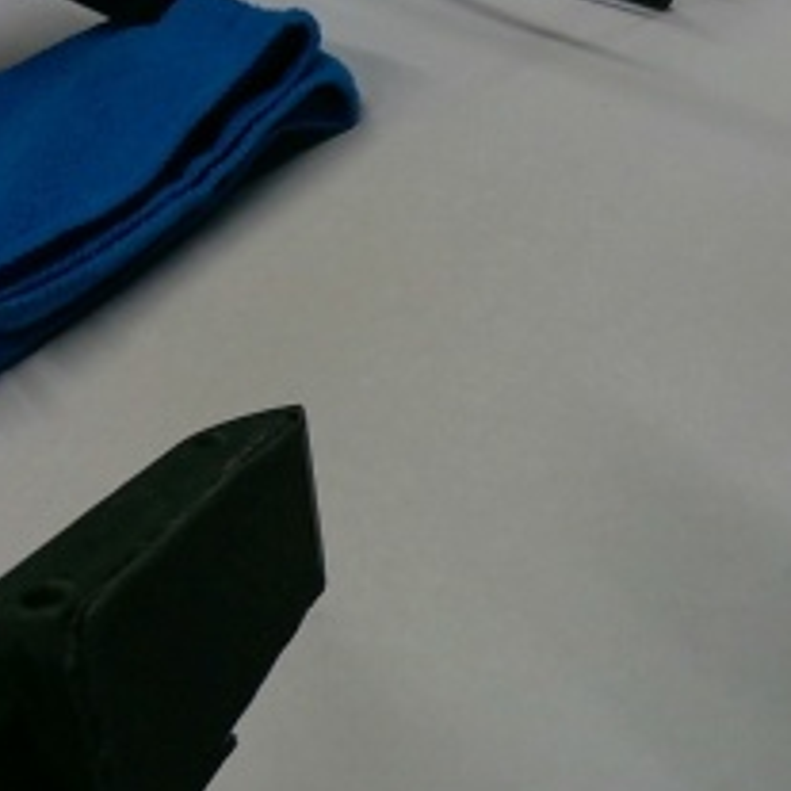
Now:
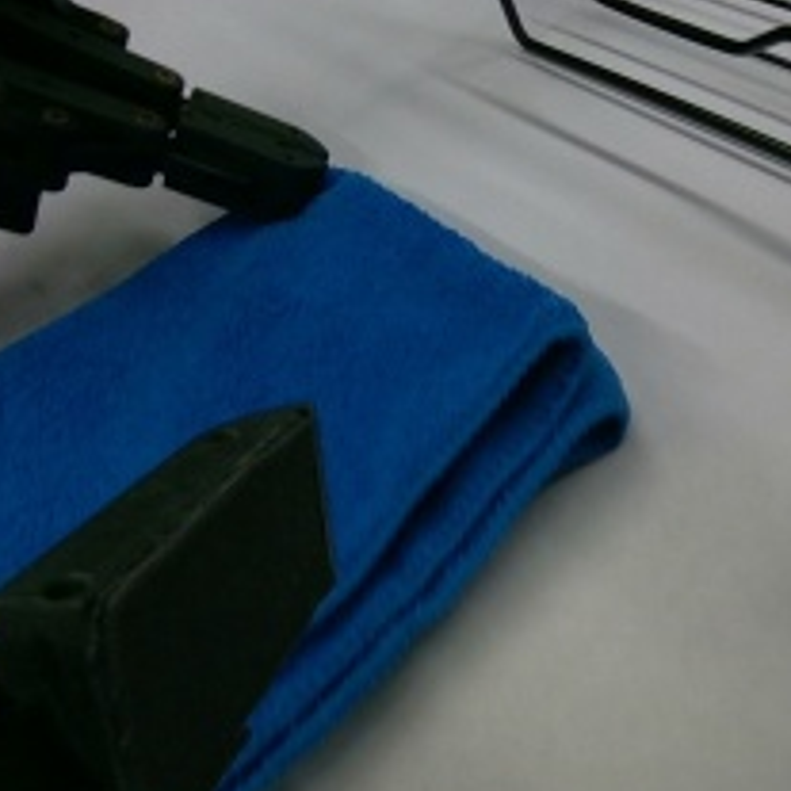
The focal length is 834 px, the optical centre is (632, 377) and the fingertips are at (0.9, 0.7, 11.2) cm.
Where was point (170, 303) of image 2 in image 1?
[51, 74]
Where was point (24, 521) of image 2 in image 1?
out of view
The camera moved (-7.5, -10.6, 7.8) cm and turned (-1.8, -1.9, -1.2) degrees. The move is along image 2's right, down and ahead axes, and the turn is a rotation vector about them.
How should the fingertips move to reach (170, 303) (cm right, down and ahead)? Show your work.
Same point in image 1: (51, 74)
Lens distortion: small
With the camera's turn undone = (51, 74) rotated by (1.8, 1.9, 1.2) degrees = (91, 39)
Disparity in y = 39 - 303 = -264 px
Pixels from centre = 39 - 377 = -338 px
Depth = (focal length * move down - pixels from centre * move ahead) / disparity = (834 * (-10.6) - (-338) * 7.8) / (-264) = (-8840.4 - (-2636.4)) / (-264) = -6204 / (-264) = 23.5 cm
Right of the camera: about -13.2 cm
Down from the camera: about -2.1 cm
Offset = (right, down, depth) - fingertips = (-13.2, -2.1, 23.5) - (0.9, 0.7, 11.2) = (-14.1, -2.8, 12.3) cm
Between the fingers? no
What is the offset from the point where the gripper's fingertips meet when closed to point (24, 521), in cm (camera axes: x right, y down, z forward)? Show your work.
Same point in image 1: out of view, so can't triangulate
Estimated depth: about 19.5 cm
Right of the camera: about -14.4 cm
Down from the camera: about 3.4 cm
Offset = (right, down, depth) - fingertips = (-14.4, 3.4, 19.5) - (0.9, 0.7, 11.2) = (-15.3, 2.7, 8.3) cm
Between the fingers? no
